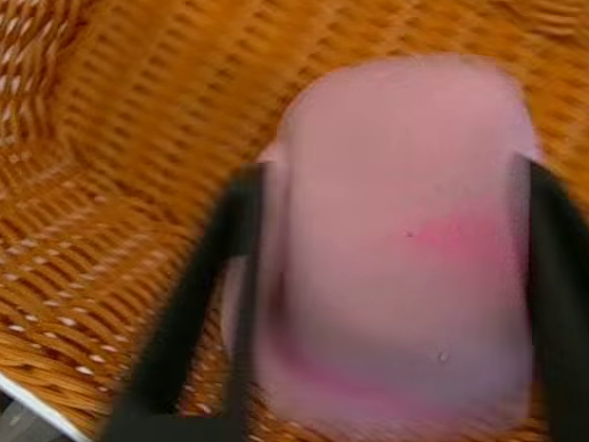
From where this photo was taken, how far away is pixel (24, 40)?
~26.2 cm.
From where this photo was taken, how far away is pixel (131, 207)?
~27.8 cm.
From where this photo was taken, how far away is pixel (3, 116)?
~27.1 cm.
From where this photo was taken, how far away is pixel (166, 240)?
~26.8 cm.
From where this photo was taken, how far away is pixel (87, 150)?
~28.5 cm.
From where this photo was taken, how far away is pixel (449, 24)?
~25.5 cm.
